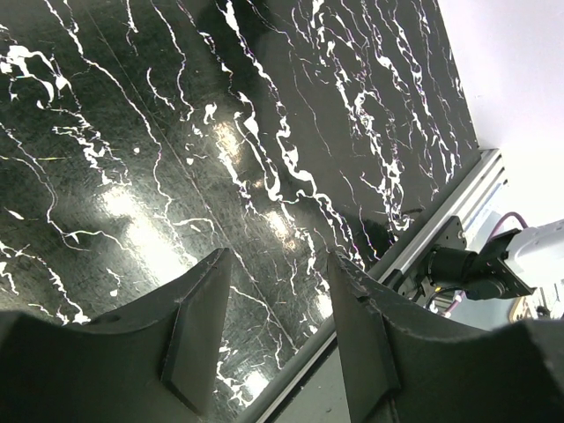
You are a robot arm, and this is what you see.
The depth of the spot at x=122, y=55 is 29.2 centimetres.
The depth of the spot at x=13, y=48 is 25.1 centimetres.
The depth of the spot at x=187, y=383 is 8.6 centimetres.
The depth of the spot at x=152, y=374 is 6.3 centimetres.
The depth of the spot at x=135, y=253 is 30.5 centimetres.
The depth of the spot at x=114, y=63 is 28.9 centimetres.
